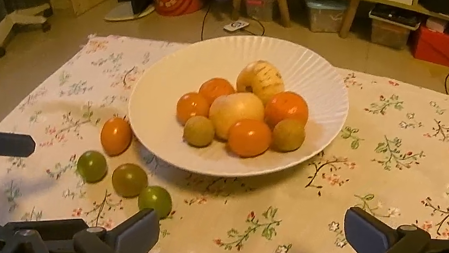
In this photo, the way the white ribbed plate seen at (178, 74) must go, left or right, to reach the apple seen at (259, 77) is right.
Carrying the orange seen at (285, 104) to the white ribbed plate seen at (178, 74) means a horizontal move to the left in the frame.
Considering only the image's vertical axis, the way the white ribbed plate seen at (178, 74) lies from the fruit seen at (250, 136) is up.
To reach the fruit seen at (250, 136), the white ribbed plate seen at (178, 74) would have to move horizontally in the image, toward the right.
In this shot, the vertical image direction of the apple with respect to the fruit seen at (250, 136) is up.
